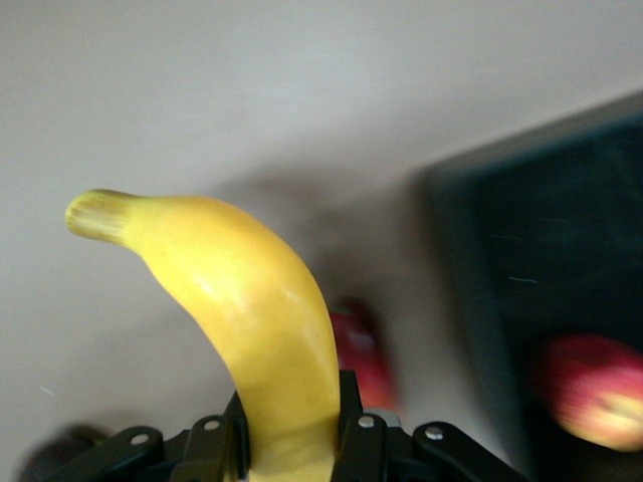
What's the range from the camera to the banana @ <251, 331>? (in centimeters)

It's about 11.8 centimeters away.

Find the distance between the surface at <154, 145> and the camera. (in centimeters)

It's 26.2 centimeters away.

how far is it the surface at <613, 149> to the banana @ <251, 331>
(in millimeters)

They're about 290 millimeters apart.

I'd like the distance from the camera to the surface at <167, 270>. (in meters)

Around 0.121 meters.

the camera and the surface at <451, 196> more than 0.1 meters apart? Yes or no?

yes

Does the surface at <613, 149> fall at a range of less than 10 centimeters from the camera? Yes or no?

no

